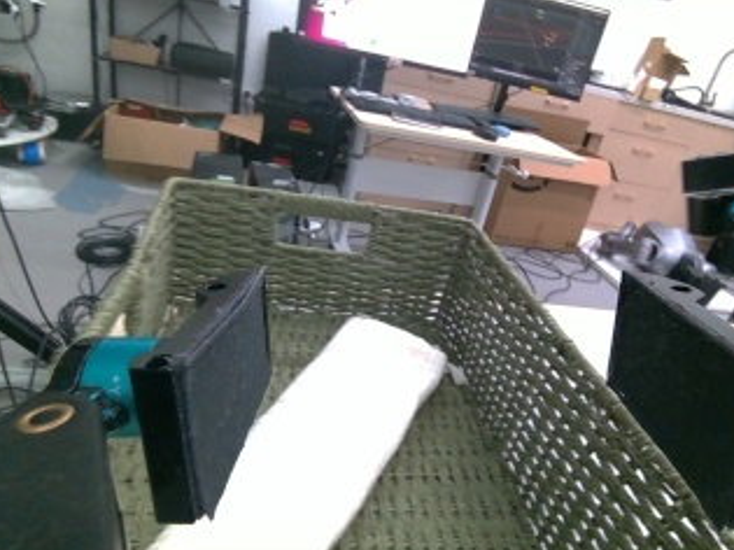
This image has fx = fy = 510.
The surface at (669, 140) is how far from the camera, in meters? Tell me briefly. -> Somewhere near 2.84 m.
What's nearer the camera in this picture, the surface at (665, 171) or the towel at (341, 418)? Tell me briefly. -> Closer: the towel at (341, 418)
In terms of depth, which comes first from the camera: the surface at (467, 164) or the surface at (215, 85)? Tell me briefly. -> The surface at (467, 164), I think.
Work out how far the surface at (541, 271) is from the camera's viewpoint. Answer in meters. Tell me briefly. -> Depth: 2.43 m.
Check whether the distance from the camera to the surface at (248, 50) is below 4 m. Reply YES or NO. -> YES
